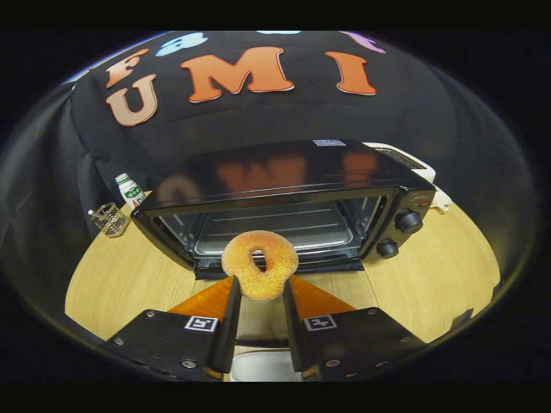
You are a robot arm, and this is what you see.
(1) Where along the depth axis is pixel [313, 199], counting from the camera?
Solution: 7.2 in
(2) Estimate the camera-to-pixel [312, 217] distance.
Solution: 12.6 in
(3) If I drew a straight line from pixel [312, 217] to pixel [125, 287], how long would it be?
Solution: 17.0 in
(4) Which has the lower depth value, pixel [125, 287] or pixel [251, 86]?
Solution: Pixel [125, 287]
